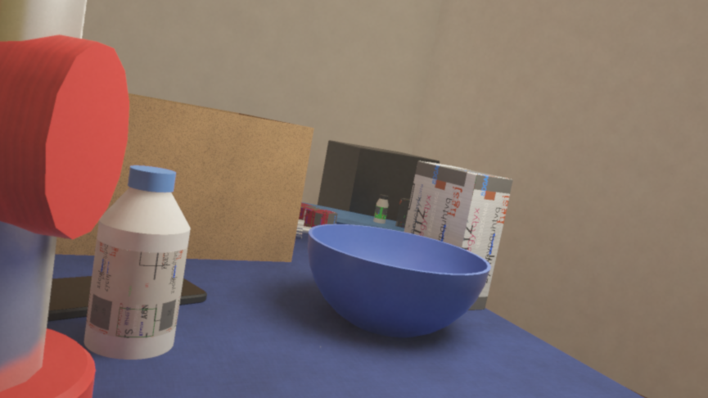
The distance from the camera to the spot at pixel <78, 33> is 24.9 centimetres.
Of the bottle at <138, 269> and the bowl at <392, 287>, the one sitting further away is the bowl.
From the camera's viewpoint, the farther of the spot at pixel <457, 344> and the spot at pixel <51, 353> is the spot at pixel <457, 344>.
